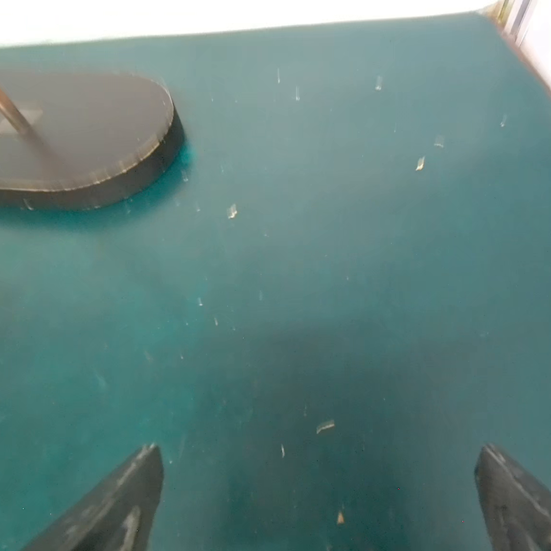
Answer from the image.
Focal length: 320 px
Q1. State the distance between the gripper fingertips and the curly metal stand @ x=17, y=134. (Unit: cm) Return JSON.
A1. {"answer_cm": 29.4}

